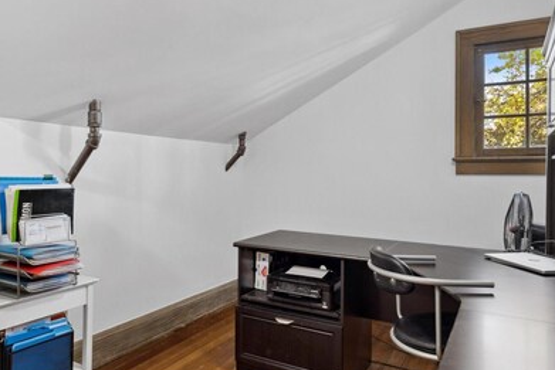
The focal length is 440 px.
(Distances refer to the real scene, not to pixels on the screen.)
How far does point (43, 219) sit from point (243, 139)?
2157 mm

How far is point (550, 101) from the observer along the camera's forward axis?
7.81 feet

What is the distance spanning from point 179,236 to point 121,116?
1.19 m

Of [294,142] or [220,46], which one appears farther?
[294,142]

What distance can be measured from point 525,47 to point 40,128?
3256 mm

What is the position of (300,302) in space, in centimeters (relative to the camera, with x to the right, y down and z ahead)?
(12, 65, 247)

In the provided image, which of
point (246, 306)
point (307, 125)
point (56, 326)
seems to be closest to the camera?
point (56, 326)

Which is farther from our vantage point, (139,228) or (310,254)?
(139,228)

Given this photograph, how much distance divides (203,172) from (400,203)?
1.64 metres

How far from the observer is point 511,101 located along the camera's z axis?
3.26 m

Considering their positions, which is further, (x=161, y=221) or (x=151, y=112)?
(x=161, y=221)

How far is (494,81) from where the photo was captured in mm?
3305

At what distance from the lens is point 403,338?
1.89m

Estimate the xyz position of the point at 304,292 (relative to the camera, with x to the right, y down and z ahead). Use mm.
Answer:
(142, 596, 2460)

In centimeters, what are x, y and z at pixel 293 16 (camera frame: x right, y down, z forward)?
(8, -90, 229)

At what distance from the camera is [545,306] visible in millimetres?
1472

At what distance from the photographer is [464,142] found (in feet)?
10.9

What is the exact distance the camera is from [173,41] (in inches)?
80.6

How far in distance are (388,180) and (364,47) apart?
1093mm

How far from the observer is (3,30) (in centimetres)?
159

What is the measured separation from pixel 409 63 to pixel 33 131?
9.00ft

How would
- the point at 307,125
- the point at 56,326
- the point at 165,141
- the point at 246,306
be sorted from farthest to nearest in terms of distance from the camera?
the point at 307,125
the point at 165,141
the point at 246,306
the point at 56,326

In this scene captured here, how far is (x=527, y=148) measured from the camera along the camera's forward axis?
126 inches
